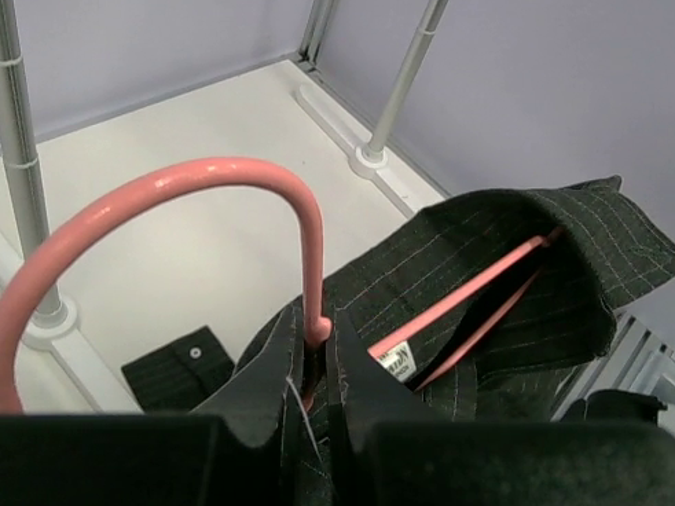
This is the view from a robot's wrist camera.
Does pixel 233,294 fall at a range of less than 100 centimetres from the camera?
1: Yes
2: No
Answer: 1
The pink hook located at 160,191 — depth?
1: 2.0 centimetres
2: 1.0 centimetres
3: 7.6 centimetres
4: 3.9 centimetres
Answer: 3
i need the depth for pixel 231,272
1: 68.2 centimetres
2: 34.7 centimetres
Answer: 1
